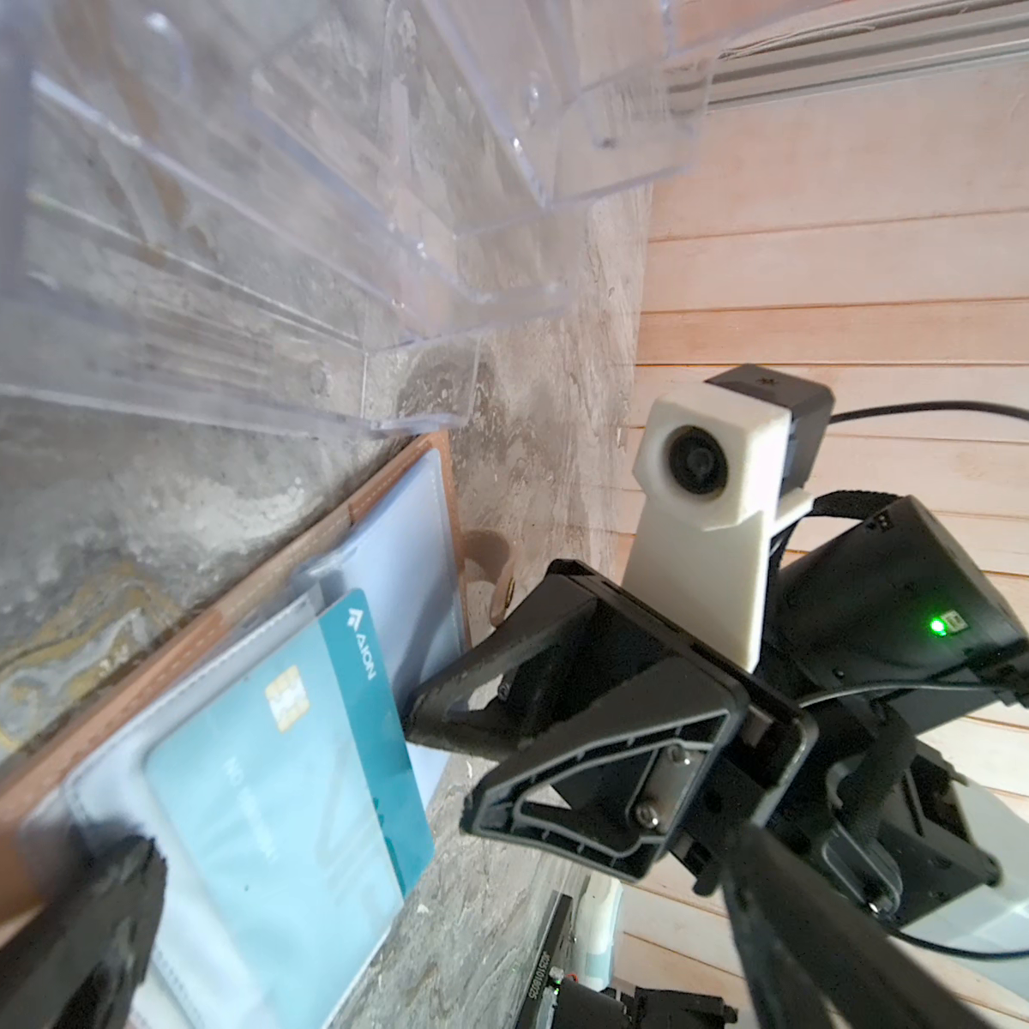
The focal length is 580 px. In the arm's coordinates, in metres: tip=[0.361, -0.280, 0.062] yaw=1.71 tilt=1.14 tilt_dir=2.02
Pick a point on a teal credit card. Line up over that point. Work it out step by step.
Teal credit card: at (285, 791)
Where the gripper would land: (241, 783)
Offset right in the image ≈ 0.012 m
Offset up in the image ≈ -0.009 m
Image right, in the arm's axes = (cos(yaw), sin(yaw)) = (cos(1.71), sin(1.71)) = (-0.139, 0.990)
Image up, in the arm's axes = (-sin(yaw), cos(yaw)) = (-0.990, -0.139)
Move = offset right * image right + offset up * image up = 0.012 * (-0.139, 0.990) + (-0.009) * (-0.990, -0.139) = (0.007, 0.013) m
Target = tip + move = (0.361, -0.280) + (0.007, 0.013) = (0.368, -0.267) m
Length of the move = sqrt(0.007^2 + 0.013^2) = 0.015 m
Already lined up (within 0.02 m)? 0.015 < 0.02, so yes
